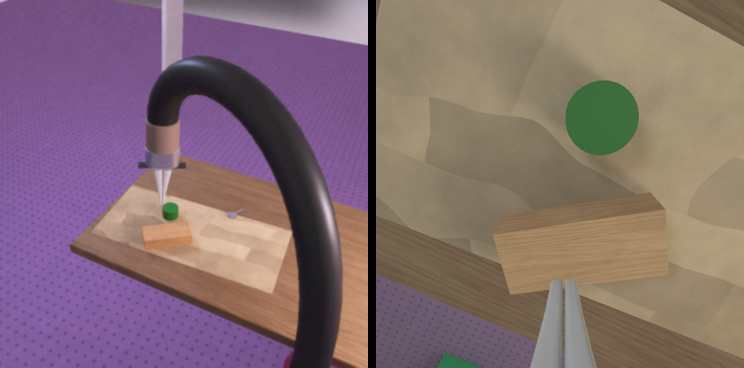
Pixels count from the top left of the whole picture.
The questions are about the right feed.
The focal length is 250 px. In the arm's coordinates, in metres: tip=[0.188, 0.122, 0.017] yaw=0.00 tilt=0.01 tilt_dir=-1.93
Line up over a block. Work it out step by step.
Block: pixel (584, 243)
Spot straight below the gripper: (564, 198)
Offset right in the image ≈ 0.014 m
Offset up in the image ≈ -0.021 m
Image right, in the arm's axes = (cos(yaw), sin(yaw)) = (cos(0.00), sin(0.00)) = (1.000, 0.000)
Image up, in the arm's axes = (-sin(yaw), cos(yaw)) = (0.000, 1.000)
Move = offset right × image right + offset up × image up = 0.014 × (1.000, 0.000) + (-0.021) × (0.000, 1.000) = (0.014, -0.021) m
New position = tip + move = (0.188, 0.122) + (0.014, -0.021) = (0.202, 0.101) m
Length of the move = √(0.014² + (-0.021)²) = 0.025 m
Lined up already (within 0.02 m)? 0.025 ≥ 0.02, so no
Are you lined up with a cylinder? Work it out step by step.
Cylinder: pixel (601, 117)
Spot straight below the gripper: (564, 198)
Offset right in the image ≈ 0.023 m
Offset up in the image ≈ 0.066 m
Image right, in the arm's axes = (cos(yaw), sin(yaw)) = (cos(0.00), sin(0.00)) = (1.000, 0.000)
Image up, in the arm's axes = (-sin(yaw), cos(yaw)) = (0.000, 1.000)
Move = offset right × image right + offset up × image up = 0.023 × (1.000, 0.000) + 0.066 × (0.000, 1.000) = (0.023, 0.066) m
New position = tip + move = (0.188, 0.122) + (0.023, 0.066) = (0.211, 0.188) m
Length of the move = √(0.023² + 0.066²) = 0.070 m
Lined up (within 0.02 m)? 0.070 ≥ 0.02, so no
